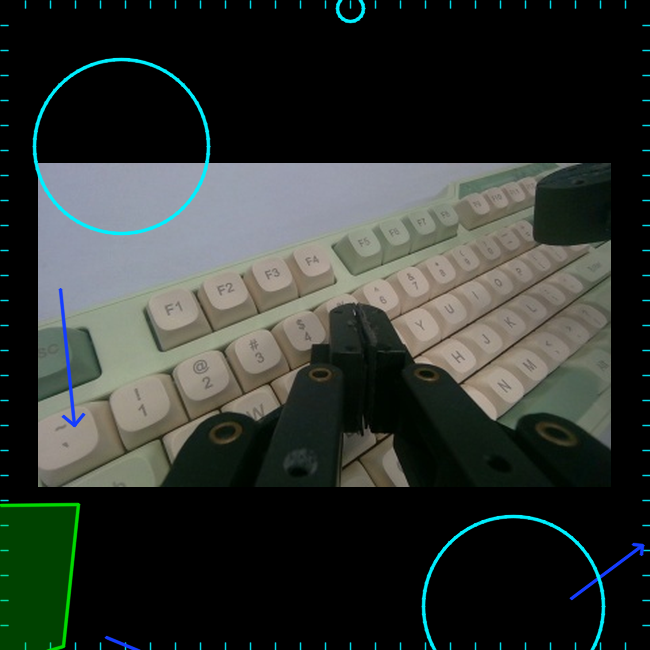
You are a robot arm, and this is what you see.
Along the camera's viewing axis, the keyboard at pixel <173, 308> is 10.0 centimeters out.
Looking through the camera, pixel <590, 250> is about 18.4 centimeters away.
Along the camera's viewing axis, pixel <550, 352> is 13.0 centimeters out.
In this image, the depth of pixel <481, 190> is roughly 19.2 centimeters.
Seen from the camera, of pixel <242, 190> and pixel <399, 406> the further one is pixel <242, 190>.
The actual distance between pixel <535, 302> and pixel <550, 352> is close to 2.8 centimeters.
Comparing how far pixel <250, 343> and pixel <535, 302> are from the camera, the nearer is pixel <250, 343>.
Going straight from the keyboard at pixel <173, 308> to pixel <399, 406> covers 8.0 centimeters.
